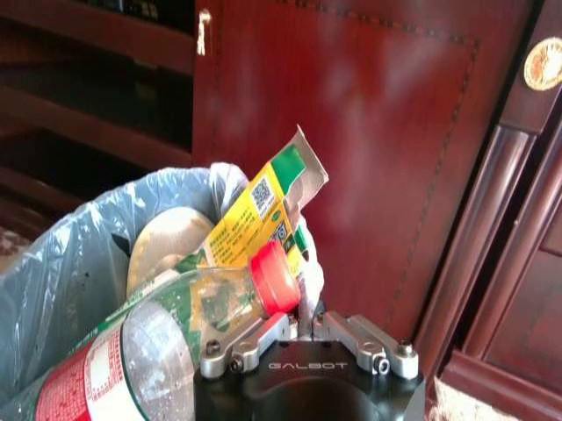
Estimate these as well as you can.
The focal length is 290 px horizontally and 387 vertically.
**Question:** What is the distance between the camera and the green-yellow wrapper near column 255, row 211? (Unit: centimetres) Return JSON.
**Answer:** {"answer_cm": 21.4}

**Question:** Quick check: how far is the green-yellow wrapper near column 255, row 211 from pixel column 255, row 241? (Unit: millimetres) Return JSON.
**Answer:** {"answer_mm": 17}

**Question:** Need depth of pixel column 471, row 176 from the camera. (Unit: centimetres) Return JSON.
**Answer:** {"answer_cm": 40.2}

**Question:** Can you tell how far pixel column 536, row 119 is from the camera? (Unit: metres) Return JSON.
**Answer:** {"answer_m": 0.349}

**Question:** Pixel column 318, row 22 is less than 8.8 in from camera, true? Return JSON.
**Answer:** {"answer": false}

